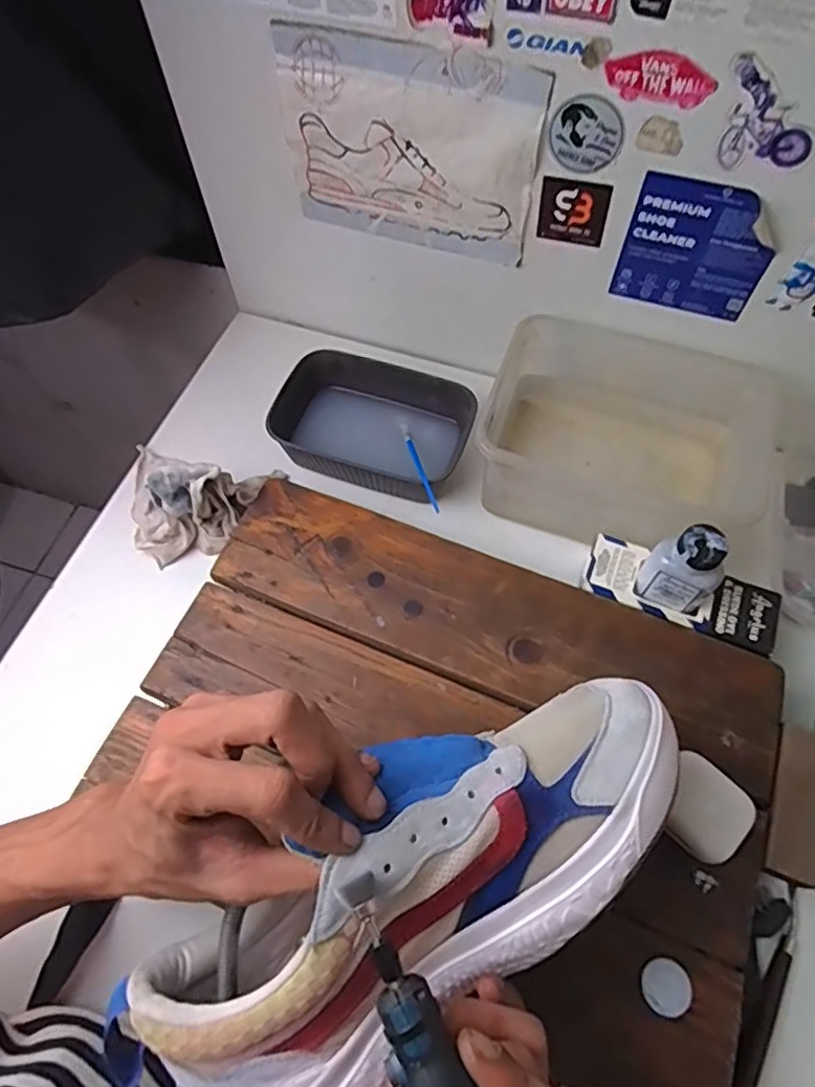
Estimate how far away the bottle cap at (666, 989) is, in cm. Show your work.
Opposite edges: (666, 957), (666, 1020)
Actual size ≈ 3.5 cm
Apparent size = 1020 - 957 = 63 px
Focal length ≈ 630 px
Distance = focal length × actual size / apparent size = 630 × 3.5 / 63 = 35.0 cm
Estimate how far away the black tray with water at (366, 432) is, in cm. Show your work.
Opposite edges: (276, 397), (464, 451)
Actual size ≈ 17.6 cm
Apparent size = √((464 - 276)² + (451 - 397)²) = 196 px
Distance = focal length × actual size / apparent size = 630 × 17.6 / 196 = 56.6 cm
